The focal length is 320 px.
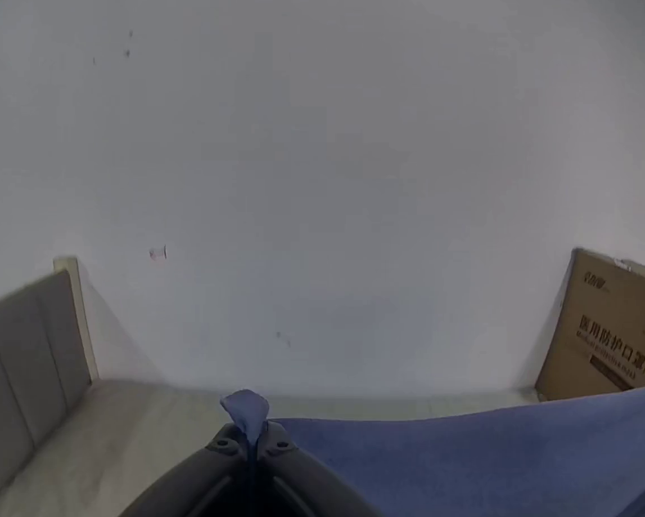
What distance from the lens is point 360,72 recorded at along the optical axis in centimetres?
69.0

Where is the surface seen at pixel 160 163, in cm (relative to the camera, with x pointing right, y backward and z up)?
(-38.1, -68.8, 24.0)

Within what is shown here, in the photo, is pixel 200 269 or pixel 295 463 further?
pixel 200 269

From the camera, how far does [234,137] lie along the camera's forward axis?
696 millimetres

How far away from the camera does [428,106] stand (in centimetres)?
72.2

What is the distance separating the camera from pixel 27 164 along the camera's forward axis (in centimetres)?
62.6

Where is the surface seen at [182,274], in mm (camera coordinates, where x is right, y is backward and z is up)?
(-353, -755, -38)

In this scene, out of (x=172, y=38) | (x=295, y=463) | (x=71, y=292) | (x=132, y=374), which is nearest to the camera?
(x=295, y=463)

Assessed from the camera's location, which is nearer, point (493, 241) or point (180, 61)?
point (180, 61)

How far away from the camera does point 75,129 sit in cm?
63.2

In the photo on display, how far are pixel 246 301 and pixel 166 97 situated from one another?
1.813 feet

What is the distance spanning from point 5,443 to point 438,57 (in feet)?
4.405

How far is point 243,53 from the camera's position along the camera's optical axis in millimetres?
651

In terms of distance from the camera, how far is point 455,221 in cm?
79.4

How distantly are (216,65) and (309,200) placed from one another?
400 millimetres

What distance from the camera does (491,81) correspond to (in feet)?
2.353

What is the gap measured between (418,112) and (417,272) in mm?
396

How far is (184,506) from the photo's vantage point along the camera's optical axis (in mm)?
53

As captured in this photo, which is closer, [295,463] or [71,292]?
[295,463]

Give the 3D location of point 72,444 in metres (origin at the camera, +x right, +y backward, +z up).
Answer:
(-0.553, -0.487, -0.424)

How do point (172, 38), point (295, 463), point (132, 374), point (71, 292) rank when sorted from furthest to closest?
point (132, 374) > point (71, 292) > point (172, 38) > point (295, 463)

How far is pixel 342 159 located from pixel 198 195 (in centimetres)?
35.1

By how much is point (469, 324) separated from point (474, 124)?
1.773 feet
